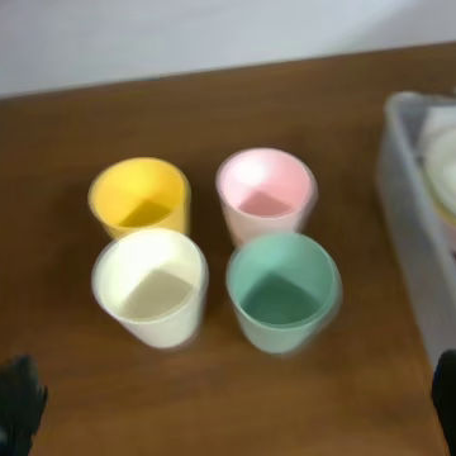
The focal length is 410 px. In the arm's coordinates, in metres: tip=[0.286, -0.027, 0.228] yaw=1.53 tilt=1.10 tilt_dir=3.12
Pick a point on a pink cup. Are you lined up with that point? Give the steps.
Pink cup: pixel (264, 181)
Where the gripper would land, going straight down: below the picture
Gap right in the picture ≈ 0.015 m
Gap up in the picture ≈ 0.222 m
Picture right, in the arm's axes = (cos(yaw), sin(yaw)) = (cos(1.53), sin(1.53)) = (0.041, 0.999)
Picture up, in the arm's axes = (-sin(yaw), cos(yaw)) = (-0.999, 0.041)
Move = gap right × picture right + gap up × picture up = 0.015 × (0.041, 0.999) + 0.222 × (-0.999, 0.041) = (-0.221, 0.024) m
Target = tip + move = (0.286, -0.027) + (-0.221, 0.024) = (0.065, -0.003) m
Distance to move = √((-0.221)² + 0.024²) = 0.222 m
Lined up (within 0.02 m)? 0.222 ≥ 0.02, so no
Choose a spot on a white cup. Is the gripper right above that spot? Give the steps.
White cup: pixel (148, 274)
Where the gripper would land, going straight down: below the picture
Gap right in the picture ≈ -0.083 m
Gap up in the picture ≈ 0.146 m
Picture right, in the arm's axes = (cos(yaw), sin(yaw)) = (cos(1.53), sin(1.53)) = (0.041, 0.999)
Picture up, in the arm's axes = (-sin(yaw), cos(yaw)) = (-0.999, 0.041)
Move = gap right × picture right + gap up × picture up = -0.083 × (0.041, 0.999) + 0.146 × (-0.999, 0.041) = (-0.149, -0.077) m
Target = tip + move = (0.286, -0.027) + (-0.149, -0.077) = (0.137, -0.104) m
Distance to move = √((-0.149)² + (-0.077)²) = 0.168 m
Lined up (within 0.02 m)? 0.168 ≥ 0.02, so no
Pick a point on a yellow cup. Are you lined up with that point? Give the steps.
Yellow cup: pixel (141, 189)
Where the gripper would land, going straight down: below the picture
Gap right in the picture ≈ -0.097 m
Gap up in the picture ≈ 0.223 m
Picture right, in the arm's axes = (cos(yaw), sin(yaw)) = (cos(1.53), sin(1.53)) = (0.041, 0.999)
Picture up, in the arm's axes = (-sin(yaw), cos(yaw)) = (-0.999, 0.041)
Move = gap right × picture right + gap up × picture up = -0.097 × (0.041, 0.999) + 0.223 × (-0.999, 0.041) = (-0.227, -0.088) m
Target = tip + move = (0.286, -0.027) + (-0.227, -0.088) = (0.059, -0.115) m
Distance to move = √((-0.227)² + (-0.088)²) = 0.243 m
Lined up (within 0.02 m)? 0.243 ≥ 0.02, so no
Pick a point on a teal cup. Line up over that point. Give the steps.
Teal cup: pixel (284, 284)
Where the gripper would land, going straight down: below the picture
Gap right in the picture ≈ 0.032 m
Gap up in the picture ≈ 0.148 m
Picture right, in the arm's axes = (cos(yaw), sin(yaw)) = (cos(1.53), sin(1.53)) = (0.041, 0.999)
Picture up, in the arm's axes = (-sin(yaw), cos(yaw)) = (-0.999, 0.041)
Move = gap right × picture right + gap up × picture up = 0.032 × (0.041, 0.999) + 0.148 × (-0.999, 0.041) = (-0.147, 0.038) m
Target = tip + move = (0.286, -0.027) + (-0.147, 0.038) = (0.139, 0.011) m
Distance to move = √((-0.147)² + 0.038²) = 0.152 m
Lined up to begin with (within 0.02 m)? 0.152 ≥ 0.02, so no
